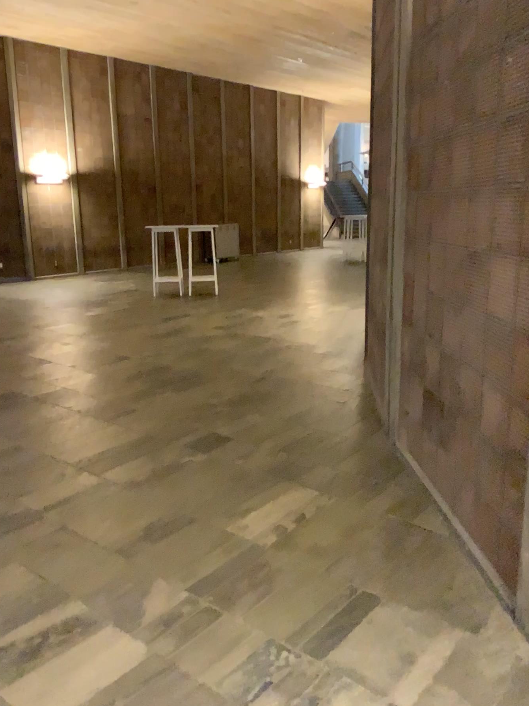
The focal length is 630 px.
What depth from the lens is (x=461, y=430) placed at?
2822 millimetres

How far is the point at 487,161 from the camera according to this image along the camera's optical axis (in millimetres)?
2437

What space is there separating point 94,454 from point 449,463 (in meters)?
2.13

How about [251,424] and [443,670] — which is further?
[251,424]

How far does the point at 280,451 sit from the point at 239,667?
184 centimetres

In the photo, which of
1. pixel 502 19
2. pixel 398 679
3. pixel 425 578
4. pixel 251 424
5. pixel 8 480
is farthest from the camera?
pixel 251 424

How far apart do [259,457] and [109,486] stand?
91 centimetres

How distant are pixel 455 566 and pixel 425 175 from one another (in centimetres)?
190

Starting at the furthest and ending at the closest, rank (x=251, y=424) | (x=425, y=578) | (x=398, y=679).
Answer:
(x=251, y=424) > (x=425, y=578) > (x=398, y=679)

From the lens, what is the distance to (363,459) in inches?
148

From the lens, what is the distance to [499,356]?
2.38 metres

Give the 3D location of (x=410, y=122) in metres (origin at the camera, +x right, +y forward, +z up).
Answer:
(0.81, 3.46, 1.28)

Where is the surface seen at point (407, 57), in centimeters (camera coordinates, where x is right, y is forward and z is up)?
(79, 344, 163)

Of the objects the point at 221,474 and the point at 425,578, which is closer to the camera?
the point at 425,578

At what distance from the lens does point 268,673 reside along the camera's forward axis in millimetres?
2086

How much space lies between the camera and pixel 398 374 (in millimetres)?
3861

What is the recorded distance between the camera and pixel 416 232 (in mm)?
3428

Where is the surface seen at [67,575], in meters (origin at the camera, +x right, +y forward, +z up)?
(-0.83, 2.64, -0.94)

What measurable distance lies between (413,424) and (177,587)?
166 centimetres

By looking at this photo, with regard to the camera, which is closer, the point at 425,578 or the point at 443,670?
the point at 443,670

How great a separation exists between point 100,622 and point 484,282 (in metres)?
1.98

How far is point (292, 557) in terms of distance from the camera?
275cm

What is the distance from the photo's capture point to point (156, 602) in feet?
8.08
